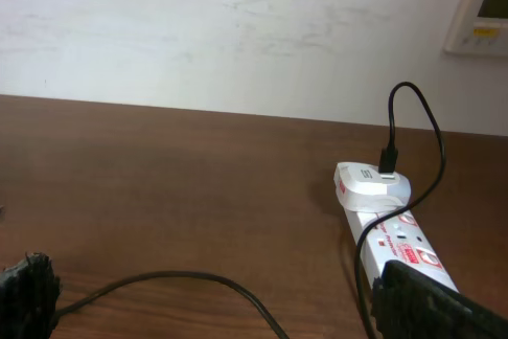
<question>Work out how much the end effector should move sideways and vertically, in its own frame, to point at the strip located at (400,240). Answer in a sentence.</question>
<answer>The in-plane displacement from the gripper axis to the strip located at (400,240) amounts to 171 millimetres right and 140 millimetres down.</answer>
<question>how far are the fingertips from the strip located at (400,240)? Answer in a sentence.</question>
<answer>From the end effector fingertips to the strip located at (400,240) it is 288 millimetres.</answer>
